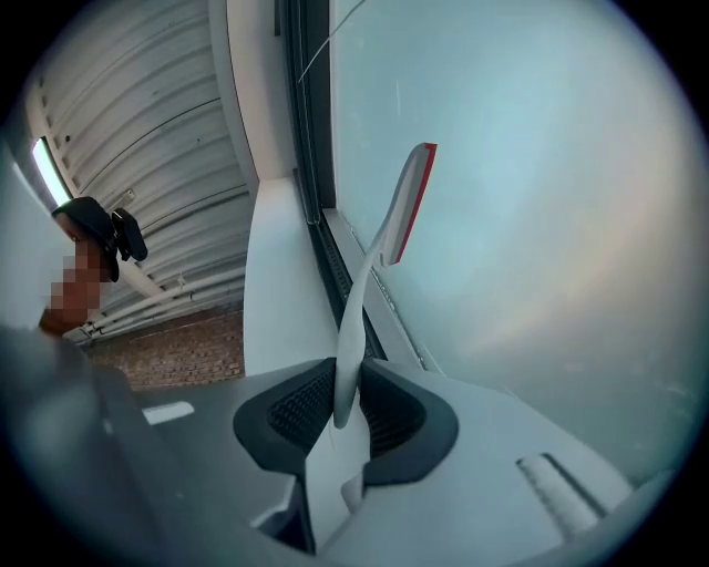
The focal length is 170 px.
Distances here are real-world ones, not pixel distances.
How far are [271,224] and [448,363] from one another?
75.3 cm

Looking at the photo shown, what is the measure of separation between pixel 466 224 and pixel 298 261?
484 millimetres

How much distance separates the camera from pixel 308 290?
46.2 cm

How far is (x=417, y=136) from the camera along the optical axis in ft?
0.496

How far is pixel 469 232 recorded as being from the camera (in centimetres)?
13.5

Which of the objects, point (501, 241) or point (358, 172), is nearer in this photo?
point (501, 241)

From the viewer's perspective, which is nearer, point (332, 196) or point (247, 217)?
point (332, 196)

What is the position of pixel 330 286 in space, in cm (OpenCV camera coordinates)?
(-6.0, 2.0, 42.6)

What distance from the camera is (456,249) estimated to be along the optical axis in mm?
155

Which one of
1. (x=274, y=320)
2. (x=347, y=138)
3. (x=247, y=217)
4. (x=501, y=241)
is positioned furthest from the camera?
(x=247, y=217)

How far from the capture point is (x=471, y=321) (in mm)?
156

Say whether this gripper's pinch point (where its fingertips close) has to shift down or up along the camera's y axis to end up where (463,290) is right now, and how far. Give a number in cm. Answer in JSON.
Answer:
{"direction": "up", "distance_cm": 4.0}

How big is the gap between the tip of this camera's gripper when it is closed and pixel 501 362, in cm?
15.8

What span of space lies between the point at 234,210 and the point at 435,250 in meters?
1.685

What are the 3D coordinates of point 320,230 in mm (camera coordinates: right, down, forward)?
(-104, -147, 502)

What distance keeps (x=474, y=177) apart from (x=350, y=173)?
327 mm

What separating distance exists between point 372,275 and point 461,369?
25.6 centimetres

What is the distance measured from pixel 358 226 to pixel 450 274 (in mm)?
296

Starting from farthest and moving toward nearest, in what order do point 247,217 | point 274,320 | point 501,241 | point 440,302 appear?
point 247,217, point 274,320, point 440,302, point 501,241

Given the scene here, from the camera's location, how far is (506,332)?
0.117 m

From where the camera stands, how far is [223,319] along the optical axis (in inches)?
58.66

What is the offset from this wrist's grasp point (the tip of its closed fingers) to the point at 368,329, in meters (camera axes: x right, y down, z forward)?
(0.034, 0.045, 0.205)

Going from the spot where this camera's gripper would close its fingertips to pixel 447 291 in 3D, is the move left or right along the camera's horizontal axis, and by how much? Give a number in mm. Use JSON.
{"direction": "right", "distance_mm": 117}

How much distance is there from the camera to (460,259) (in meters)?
0.154

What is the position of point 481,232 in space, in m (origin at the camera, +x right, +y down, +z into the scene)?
(0.111, -0.041, 0.123)

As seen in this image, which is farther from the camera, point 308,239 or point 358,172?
point 308,239

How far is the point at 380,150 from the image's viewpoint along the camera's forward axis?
0.226 m
